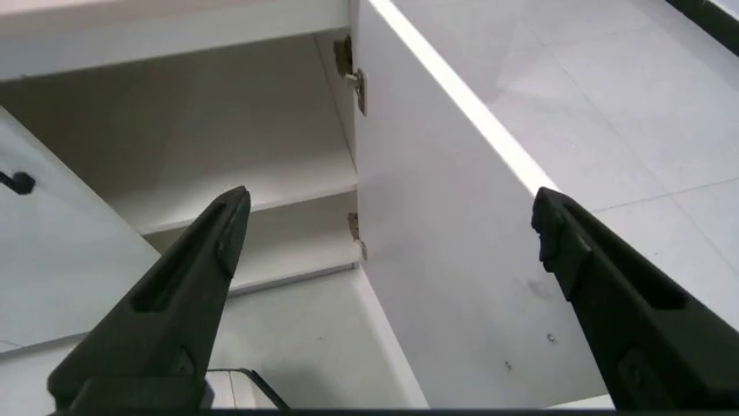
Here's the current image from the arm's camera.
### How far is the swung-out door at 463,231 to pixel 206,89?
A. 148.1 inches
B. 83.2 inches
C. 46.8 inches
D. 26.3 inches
D.

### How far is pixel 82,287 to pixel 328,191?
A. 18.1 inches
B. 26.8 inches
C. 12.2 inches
A.

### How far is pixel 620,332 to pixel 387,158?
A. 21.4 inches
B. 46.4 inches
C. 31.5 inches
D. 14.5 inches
D.

